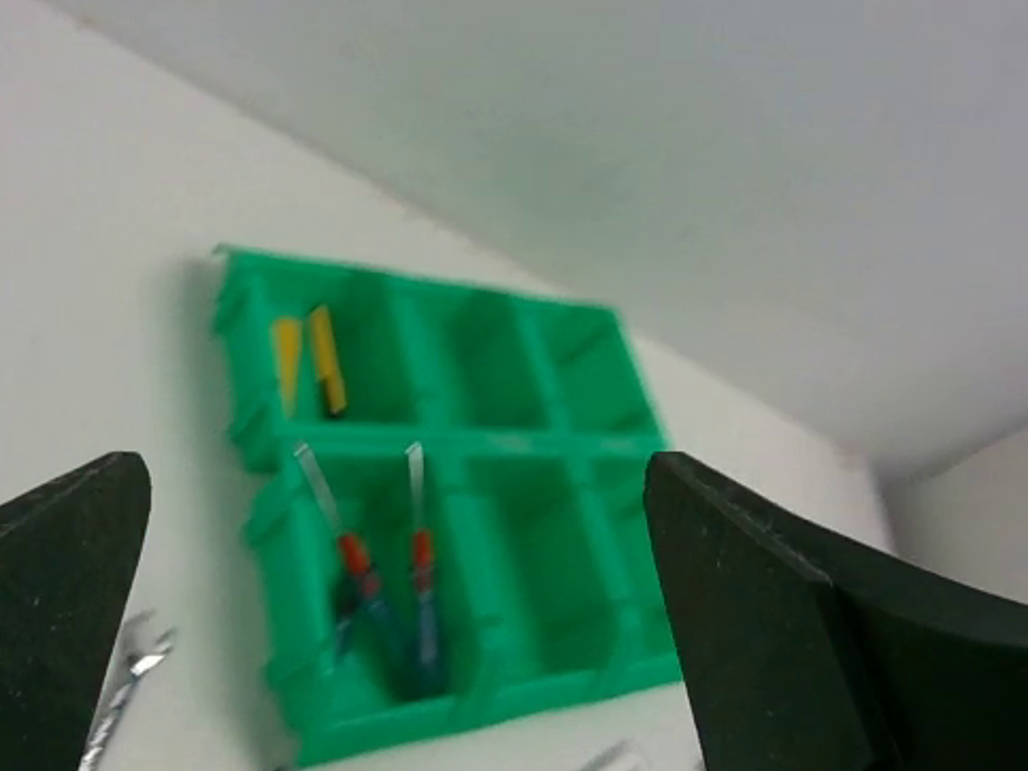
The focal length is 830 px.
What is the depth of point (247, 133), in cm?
71.5
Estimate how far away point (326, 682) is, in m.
0.440
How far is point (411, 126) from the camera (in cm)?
72.9
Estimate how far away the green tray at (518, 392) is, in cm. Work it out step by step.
Actual size ~ 33.2 cm
Opposite edges: (425, 282), (489, 722)
Size in the image = sqrt((489 - 425)**2 + (722 - 282)**2) = 445 px
Distance = focal length * actual size / size in the image = 830 * 33.2 / 445 = 61.9 cm
